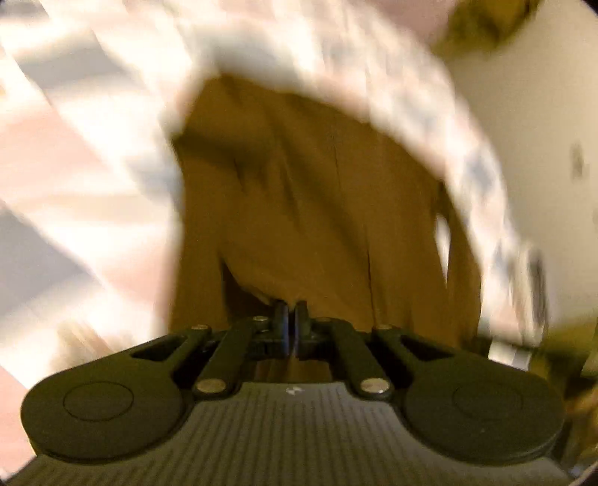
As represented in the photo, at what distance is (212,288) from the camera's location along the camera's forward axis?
0.240m

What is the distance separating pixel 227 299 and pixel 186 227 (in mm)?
79

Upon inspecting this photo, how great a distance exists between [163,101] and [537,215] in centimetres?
203.9

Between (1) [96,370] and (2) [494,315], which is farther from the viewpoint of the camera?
(2) [494,315]

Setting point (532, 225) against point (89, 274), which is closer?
point (89, 274)

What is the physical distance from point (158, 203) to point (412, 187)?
419mm

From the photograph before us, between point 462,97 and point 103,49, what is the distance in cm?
225.9

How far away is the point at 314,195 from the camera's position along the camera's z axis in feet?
1.145

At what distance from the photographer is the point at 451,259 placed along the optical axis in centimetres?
44.2

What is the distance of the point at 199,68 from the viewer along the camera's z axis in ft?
1.158

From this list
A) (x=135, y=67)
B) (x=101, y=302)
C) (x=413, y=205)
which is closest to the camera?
(x=101, y=302)

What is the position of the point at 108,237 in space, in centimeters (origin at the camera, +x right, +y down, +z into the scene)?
(-16.9, -0.2, 21.1)

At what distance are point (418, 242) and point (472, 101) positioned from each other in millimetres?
1950

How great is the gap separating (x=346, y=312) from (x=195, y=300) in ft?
0.521

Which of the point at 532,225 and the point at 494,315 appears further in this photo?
the point at 532,225

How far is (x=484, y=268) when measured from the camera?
55.5 centimetres

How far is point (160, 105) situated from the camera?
298mm

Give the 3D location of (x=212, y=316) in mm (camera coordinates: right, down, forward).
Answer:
(-73, 66, 229)

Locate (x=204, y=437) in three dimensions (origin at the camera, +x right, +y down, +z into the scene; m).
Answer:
(-0.018, 0.039, 0.043)

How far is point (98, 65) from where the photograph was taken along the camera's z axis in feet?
0.830

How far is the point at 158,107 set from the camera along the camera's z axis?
0.968ft

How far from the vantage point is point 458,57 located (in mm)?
1527

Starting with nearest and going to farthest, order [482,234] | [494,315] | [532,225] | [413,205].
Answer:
[413,205]
[494,315]
[482,234]
[532,225]
